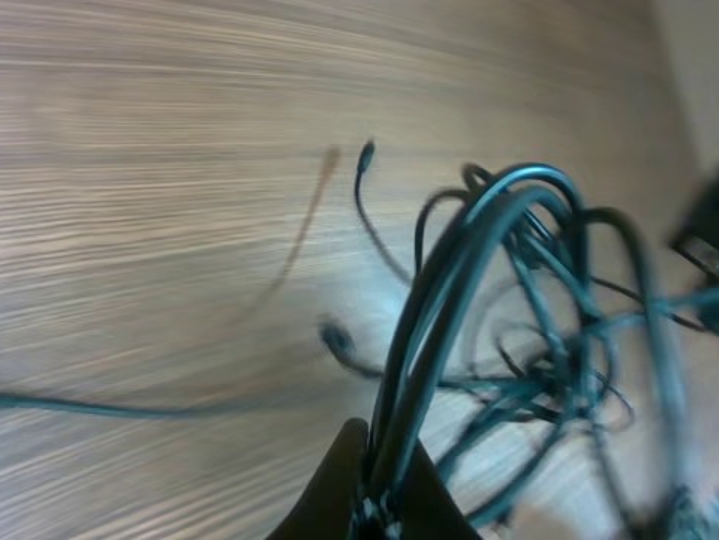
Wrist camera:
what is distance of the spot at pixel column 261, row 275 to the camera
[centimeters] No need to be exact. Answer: 30 centimeters
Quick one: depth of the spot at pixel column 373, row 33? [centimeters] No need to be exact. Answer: 39 centimeters
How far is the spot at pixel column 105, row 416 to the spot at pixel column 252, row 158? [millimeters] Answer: 166 millimeters
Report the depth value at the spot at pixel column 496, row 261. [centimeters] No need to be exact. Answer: 42 centimeters
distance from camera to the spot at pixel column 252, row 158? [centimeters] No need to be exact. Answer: 31 centimeters
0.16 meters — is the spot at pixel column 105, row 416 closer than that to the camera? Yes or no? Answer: no
